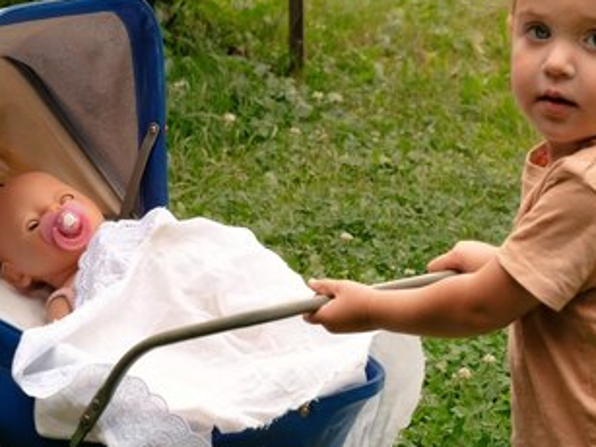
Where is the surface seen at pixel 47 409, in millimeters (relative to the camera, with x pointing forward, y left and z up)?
(2974, 371, -275)

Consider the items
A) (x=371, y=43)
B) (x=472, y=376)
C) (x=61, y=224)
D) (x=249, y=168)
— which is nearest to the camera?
(x=61, y=224)

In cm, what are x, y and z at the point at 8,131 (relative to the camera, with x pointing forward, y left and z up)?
(394, 57, 18)

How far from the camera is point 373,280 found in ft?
17.5

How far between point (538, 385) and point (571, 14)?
0.54 meters

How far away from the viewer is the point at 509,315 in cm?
276

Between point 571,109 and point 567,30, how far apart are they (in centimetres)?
11

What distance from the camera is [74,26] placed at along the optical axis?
369 centimetres

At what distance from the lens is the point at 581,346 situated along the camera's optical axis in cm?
282

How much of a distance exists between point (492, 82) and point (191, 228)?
3.70m

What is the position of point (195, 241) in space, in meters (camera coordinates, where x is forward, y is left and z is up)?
(3.50, 0.18, -0.03)

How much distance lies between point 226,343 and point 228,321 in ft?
2.26

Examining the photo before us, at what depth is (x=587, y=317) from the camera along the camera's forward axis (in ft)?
9.18

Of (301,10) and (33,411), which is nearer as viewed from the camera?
(33,411)

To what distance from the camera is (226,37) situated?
699 centimetres

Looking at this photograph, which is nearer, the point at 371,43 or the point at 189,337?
the point at 189,337

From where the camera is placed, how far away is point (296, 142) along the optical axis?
246 inches

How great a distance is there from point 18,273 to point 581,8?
140 centimetres

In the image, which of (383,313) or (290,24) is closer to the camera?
(383,313)

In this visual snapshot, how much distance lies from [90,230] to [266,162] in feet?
7.92

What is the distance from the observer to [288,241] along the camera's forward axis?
5583 millimetres

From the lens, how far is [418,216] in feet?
19.1

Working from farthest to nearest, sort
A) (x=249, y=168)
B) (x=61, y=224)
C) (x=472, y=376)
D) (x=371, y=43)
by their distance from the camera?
(x=371, y=43) > (x=249, y=168) > (x=472, y=376) > (x=61, y=224)
